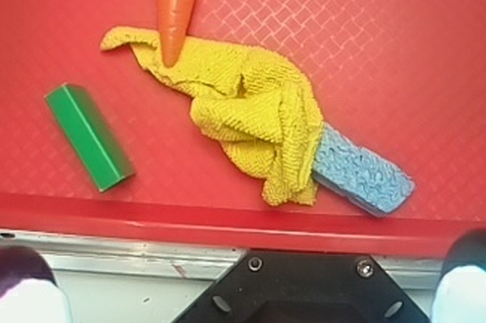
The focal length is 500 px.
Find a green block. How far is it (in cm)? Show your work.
Position in the image: (90, 133)
Endpoints: (60, 87), (118, 183)
Span in pixels = √((118 − 60)² + (183 − 87)²) = 112 px
Real span ≈ 6.0 cm
Depth = focal length × real span ÷ span in pixels = 500 × 6.0 ÷ 112 = 26.8 cm
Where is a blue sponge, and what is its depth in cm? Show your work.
Position in the image: (362, 171)
Endpoints: (344, 197), (372, 151)
Span in pixels = √((372 − 344)² + (197 − 151)²) = 54 px
Real span ≈ 2.9 cm
Depth = focal length × real span ÷ span in pixels = 500 × 2.9 ÷ 54 = 26.9 cm
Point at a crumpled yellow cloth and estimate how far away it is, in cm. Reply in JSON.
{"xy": [241, 106], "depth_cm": 24.7}
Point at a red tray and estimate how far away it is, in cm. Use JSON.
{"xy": [467, 32], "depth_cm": 28.7}
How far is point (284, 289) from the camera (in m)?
0.263
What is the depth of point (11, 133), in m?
0.288
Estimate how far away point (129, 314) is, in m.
0.279
